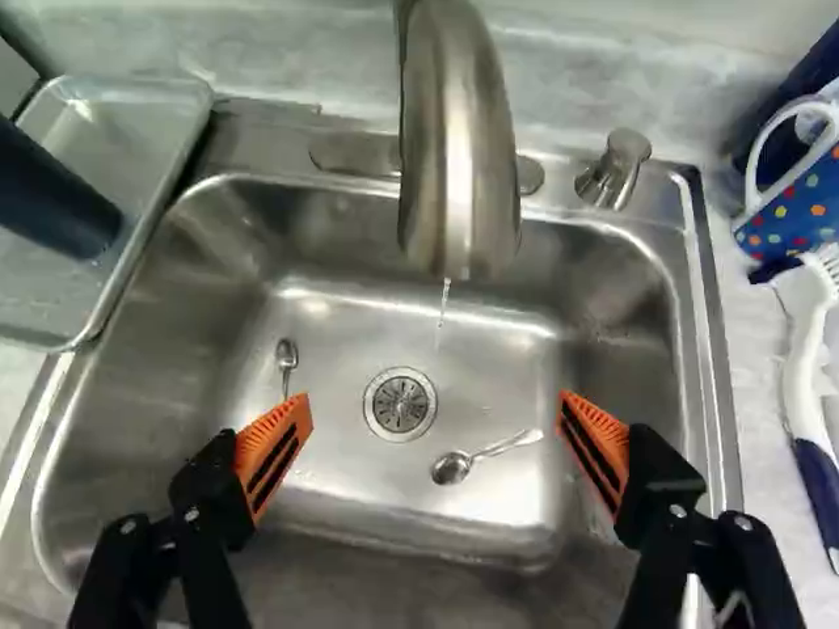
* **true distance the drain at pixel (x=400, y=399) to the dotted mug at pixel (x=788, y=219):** 478 mm
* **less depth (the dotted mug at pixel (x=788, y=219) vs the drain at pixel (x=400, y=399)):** The dotted mug
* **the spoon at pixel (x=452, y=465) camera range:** 453 mm
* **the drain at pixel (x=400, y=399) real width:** 111 mm
